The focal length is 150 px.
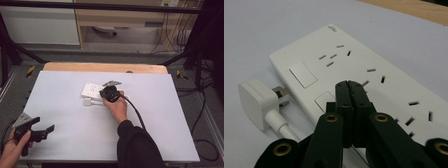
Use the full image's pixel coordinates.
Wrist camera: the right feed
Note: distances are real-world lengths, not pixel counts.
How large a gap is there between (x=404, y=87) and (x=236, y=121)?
0.155 metres

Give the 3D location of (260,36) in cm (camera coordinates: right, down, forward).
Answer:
(-11.1, -7.0, 22.2)

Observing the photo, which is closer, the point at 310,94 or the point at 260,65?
the point at 310,94

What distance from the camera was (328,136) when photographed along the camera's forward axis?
0.195 feet

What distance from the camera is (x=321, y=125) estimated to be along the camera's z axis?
66 mm

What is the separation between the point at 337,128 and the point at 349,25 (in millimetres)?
190

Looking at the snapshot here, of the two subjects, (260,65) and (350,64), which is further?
(260,65)

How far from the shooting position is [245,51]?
20.5 cm

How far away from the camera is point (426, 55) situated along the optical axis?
0.176 meters

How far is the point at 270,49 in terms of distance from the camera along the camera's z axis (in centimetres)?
20.2

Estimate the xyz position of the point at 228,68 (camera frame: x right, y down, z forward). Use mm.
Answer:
(-134, -20, 187)

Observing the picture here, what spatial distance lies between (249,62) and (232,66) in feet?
0.072

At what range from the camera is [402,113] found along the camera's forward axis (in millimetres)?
110

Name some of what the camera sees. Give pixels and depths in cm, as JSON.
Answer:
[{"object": "white power strip", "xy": [381, 87], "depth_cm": 12.5}]

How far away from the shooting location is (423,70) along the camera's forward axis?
0.536ft

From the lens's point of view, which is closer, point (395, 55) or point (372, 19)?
point (395, 55)

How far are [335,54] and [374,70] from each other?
1.66 inches

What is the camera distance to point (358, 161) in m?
0.082
